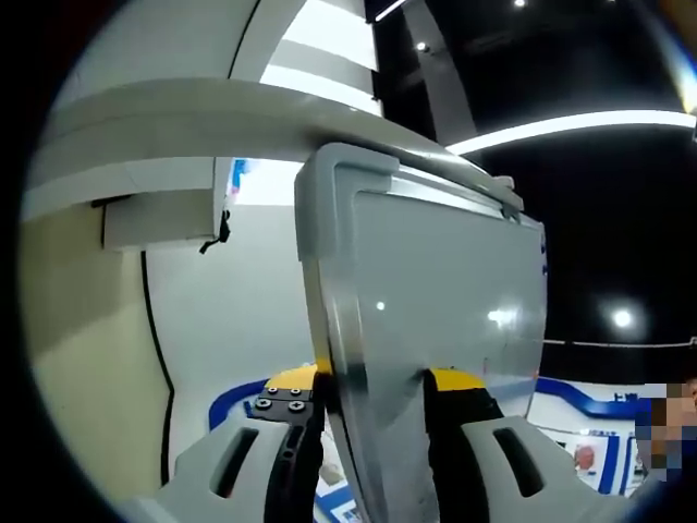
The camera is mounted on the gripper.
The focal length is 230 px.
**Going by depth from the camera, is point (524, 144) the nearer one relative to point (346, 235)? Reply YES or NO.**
NO.

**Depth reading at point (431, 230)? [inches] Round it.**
5 inches.

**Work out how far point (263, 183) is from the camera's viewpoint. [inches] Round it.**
51 inches.

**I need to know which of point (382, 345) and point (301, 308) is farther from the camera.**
Point (301, 308).

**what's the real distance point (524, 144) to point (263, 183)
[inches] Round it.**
80 inches.

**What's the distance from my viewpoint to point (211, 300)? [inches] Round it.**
43 inches.

